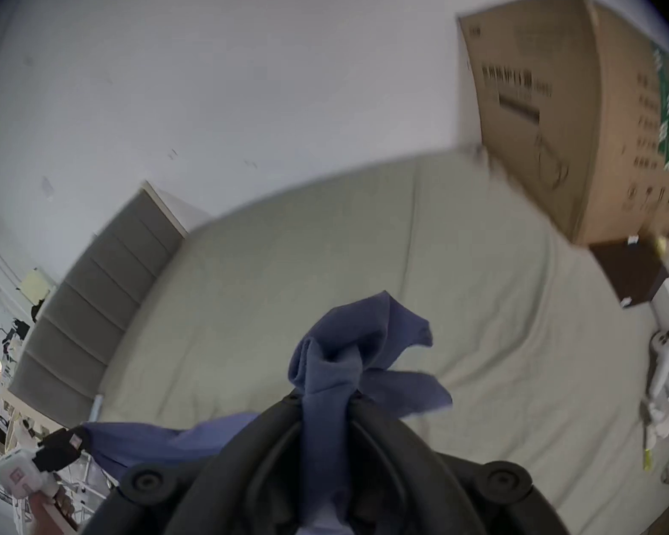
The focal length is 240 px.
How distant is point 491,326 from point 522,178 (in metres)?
0.50

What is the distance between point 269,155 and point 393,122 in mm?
502

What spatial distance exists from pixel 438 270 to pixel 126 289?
115.4 cm

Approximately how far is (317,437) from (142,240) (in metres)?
1.25

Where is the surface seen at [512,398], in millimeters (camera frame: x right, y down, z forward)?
(249, 173, 241)

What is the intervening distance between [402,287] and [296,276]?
244mm

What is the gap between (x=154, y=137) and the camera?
2.683 ft

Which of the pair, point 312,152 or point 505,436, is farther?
point 312,152

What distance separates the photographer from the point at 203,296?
64.9 cm

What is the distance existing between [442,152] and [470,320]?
0.69 m

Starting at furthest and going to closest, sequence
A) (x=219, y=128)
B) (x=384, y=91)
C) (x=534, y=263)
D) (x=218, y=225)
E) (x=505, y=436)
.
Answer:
(x=218, y=225) > (x=219, y=128) > (x=384, y=91) > (x=534, y=263) > (x=505, y=436)

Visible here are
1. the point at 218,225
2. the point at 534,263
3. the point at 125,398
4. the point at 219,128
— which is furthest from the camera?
the point at 218,225

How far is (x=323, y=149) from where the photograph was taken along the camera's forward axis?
877 mm

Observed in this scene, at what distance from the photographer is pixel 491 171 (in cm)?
60.8

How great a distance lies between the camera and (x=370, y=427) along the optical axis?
0.07 metres

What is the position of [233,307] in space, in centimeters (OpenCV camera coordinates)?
(-25.0, 9.7, 56.1)

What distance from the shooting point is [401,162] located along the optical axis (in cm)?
80.3

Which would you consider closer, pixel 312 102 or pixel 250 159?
pixel 312 102

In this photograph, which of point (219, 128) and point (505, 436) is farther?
point (219, 128)

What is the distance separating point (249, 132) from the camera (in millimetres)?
837

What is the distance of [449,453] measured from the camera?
0.23 meters

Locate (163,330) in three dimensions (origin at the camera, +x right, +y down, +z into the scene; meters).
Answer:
(-0.532, 0.187, 0.610)

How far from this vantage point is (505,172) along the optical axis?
1.916 ft
